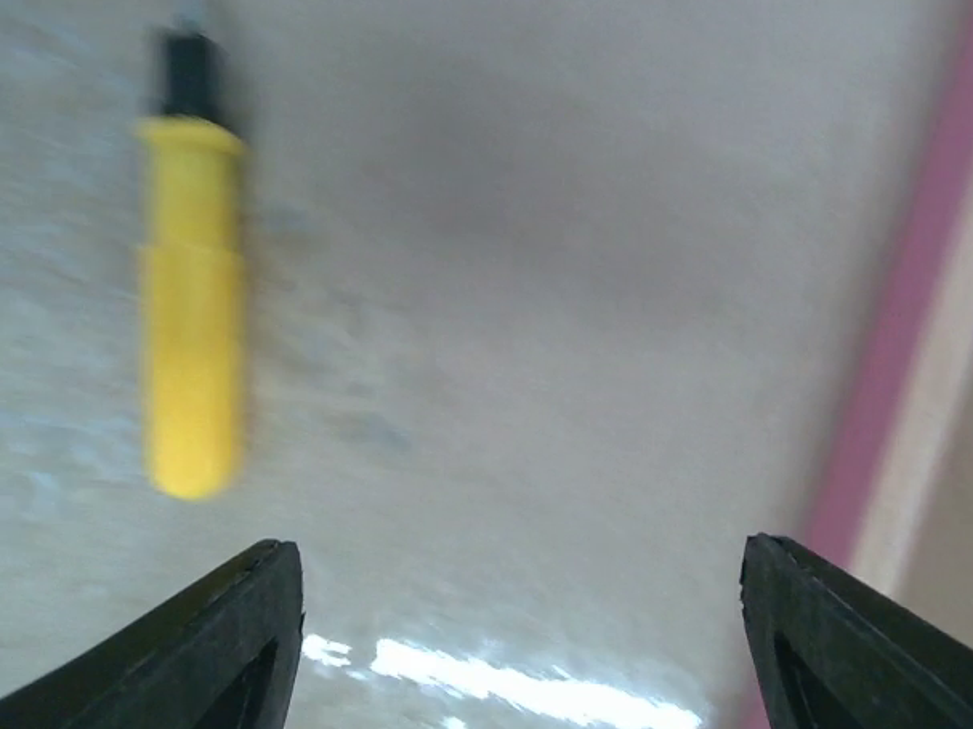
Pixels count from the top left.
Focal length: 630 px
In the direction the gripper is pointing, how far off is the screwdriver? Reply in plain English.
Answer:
Around 55 mm to go.
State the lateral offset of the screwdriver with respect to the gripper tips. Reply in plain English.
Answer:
Roughly 71 mm left for the screwdriver.
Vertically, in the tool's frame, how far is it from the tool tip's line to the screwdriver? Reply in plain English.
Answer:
That's 33 mm up, gripper frame.
